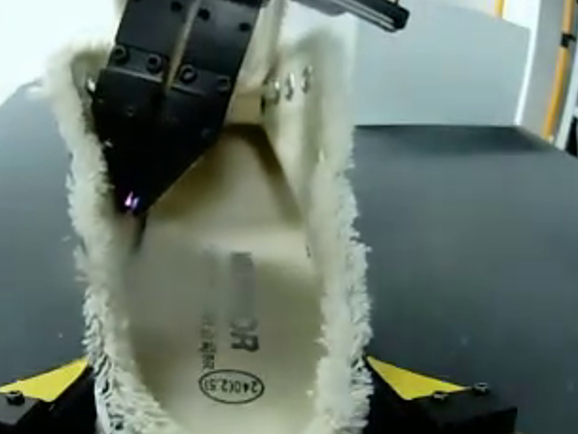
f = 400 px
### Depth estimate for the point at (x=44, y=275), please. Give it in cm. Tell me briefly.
The depth of the point at (x=44, y=275) is 16cm.

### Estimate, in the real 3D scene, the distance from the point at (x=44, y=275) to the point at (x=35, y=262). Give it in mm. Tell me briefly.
The point at (x=44, y=275) and the point at (x=35, y=262) are 14mm apart.

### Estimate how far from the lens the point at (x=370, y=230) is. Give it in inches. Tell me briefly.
Along the camera's viewing axis, the point at (x=370, y=230) is 9in out.

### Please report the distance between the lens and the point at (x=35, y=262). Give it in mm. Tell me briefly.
The distance between the lens and the point at (x=35, y=262) is 165mm.

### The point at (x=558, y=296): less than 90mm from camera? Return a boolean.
False

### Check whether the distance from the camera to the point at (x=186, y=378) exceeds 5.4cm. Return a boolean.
True

